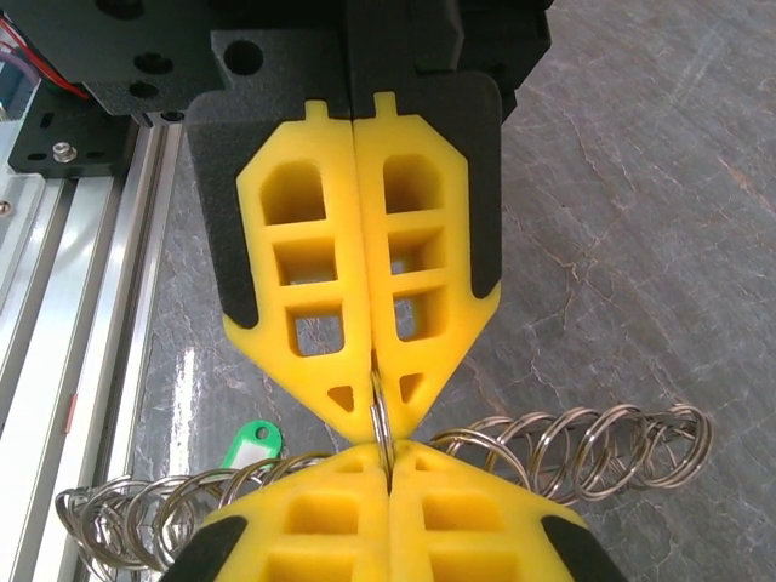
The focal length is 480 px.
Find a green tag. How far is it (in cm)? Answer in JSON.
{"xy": [252, 443], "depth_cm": 22.1}
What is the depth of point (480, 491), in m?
0.070
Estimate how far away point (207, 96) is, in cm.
7.5
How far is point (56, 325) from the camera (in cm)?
25.0
